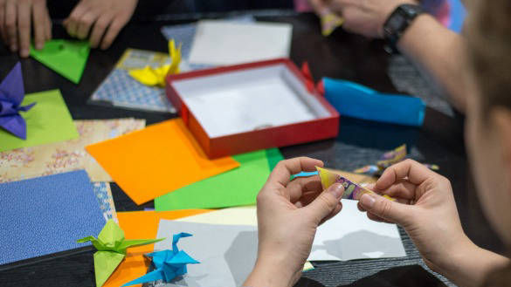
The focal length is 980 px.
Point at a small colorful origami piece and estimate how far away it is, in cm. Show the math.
Pixel: (111, 249)
Edges: (94, 282), (123, 231)
Apparent span = √((123 − 94)² + (282 − 231)²) = 59 px
Actual span ≈ 6.9 cm
Depth = focal length × actual span ÷ apparent span = 980 × 6.9 ÷ 59 = 114.6 cm
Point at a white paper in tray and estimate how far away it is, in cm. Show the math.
Pixel: (249, 99)
Edges: (181, 98), (319, 101)
Apparent span = √((319 − 181)² + (101 − 98)²) = 138 px
Actual span ≈ 20.1 cm
Depth = focal length × actual span ÷ apparent span = 980 × 20.1 ÷ 138 = 142.7 cm
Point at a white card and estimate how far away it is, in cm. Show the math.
Pixel: (239, 42)
Edges: (192, 45), (290, 38)
Apparent span = √((290 − 192)² + (45 − 38)²) = 98 px
Actual span ≈ 15.9 cm
Depth = focal length × actual span ÷ apparent span = 980 × 15.9 ÷ 98 = 159.0 cm
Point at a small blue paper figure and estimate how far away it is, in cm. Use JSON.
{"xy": [167, 263], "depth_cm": 113.2}
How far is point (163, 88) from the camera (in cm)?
145.1
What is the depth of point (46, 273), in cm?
113.4
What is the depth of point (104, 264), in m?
1.15
